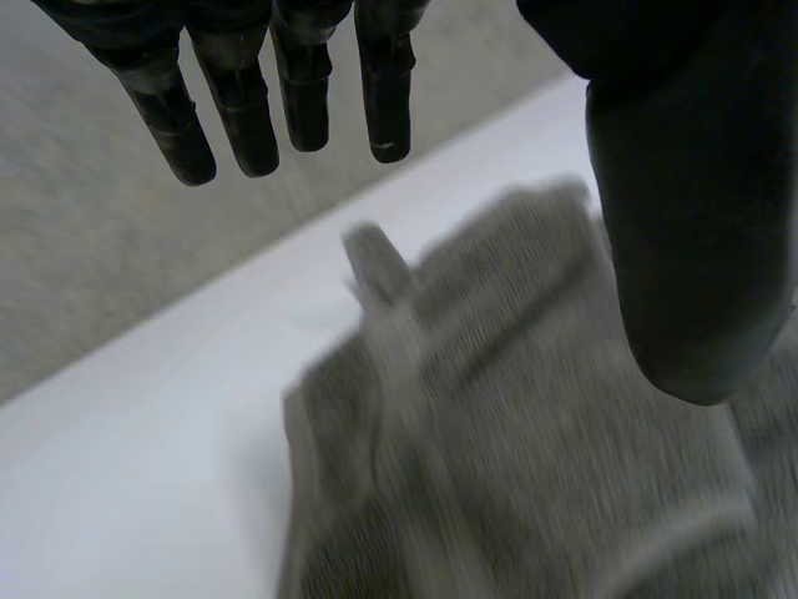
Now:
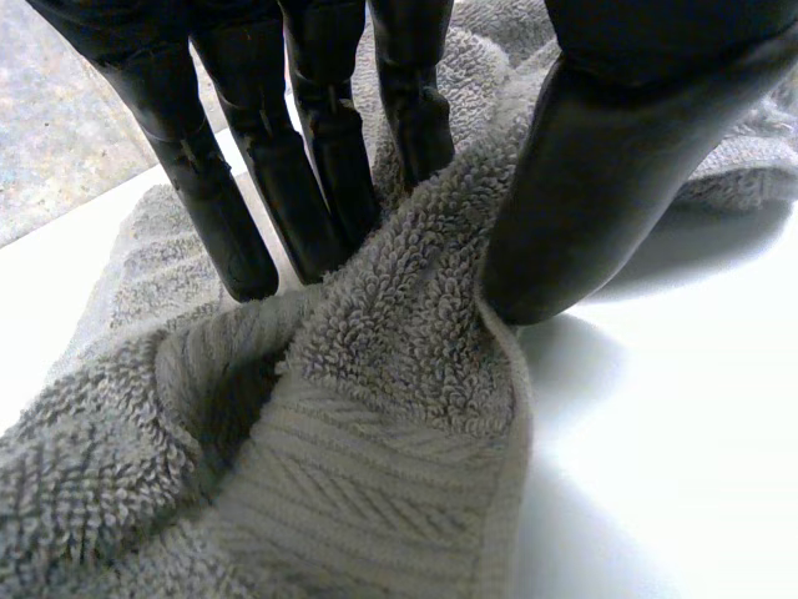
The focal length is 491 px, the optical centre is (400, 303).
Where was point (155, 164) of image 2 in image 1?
[304, 224]
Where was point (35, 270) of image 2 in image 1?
[220, 325]
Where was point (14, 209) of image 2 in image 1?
[197, 264]
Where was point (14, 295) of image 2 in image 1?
[207, 348]
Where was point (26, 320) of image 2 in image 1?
[224, 377]
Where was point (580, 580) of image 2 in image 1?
out of view
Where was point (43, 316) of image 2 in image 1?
[236, 375]
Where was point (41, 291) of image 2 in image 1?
[230, 349]
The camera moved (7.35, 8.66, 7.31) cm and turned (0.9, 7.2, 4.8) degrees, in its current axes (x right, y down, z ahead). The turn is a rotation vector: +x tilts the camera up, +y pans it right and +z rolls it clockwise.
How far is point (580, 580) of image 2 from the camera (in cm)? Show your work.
Match in image 1: out of view, so can't triangulate
Estimated depth: about 15.4 cm
